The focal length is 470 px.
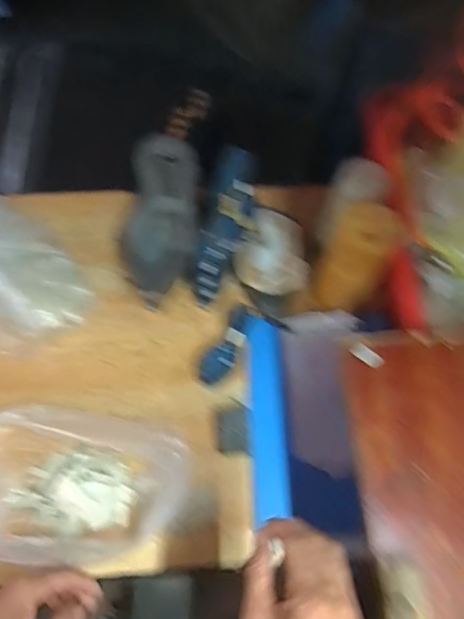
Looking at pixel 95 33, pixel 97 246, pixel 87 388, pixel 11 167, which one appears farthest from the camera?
pixel 95 33

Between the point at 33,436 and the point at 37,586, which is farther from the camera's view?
the point at 33,436

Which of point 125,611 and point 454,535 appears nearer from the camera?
point 454,535

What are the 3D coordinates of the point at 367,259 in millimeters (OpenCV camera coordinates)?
(178, -65, 611)

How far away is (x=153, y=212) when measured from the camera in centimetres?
71.5

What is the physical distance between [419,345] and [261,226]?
0.335m

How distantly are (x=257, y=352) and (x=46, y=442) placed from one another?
1.075 feet

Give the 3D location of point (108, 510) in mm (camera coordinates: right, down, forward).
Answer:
(-163, 263, 612)

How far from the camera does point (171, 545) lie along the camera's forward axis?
613mm

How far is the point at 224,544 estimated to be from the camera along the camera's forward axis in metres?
0.615

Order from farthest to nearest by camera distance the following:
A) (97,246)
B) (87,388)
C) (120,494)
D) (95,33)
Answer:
(95,33)
(97,246)
(87,388)
(120,494)

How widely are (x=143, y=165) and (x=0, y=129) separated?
1221 millimetres

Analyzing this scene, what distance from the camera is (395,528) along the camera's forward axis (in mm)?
424

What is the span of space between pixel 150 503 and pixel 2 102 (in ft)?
5.437

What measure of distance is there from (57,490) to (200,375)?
0.244 meters

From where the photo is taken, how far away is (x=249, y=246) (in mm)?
717

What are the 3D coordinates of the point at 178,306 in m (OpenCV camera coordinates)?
(-0.084, -0.004, 0.744)

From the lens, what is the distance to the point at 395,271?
0.629 m

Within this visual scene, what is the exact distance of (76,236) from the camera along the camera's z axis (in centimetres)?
80.4

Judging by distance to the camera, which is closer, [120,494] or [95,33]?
[120,494]

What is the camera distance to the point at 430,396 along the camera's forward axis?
484mm

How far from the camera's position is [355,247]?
1.973ft

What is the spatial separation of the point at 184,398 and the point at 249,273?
0.210 metres
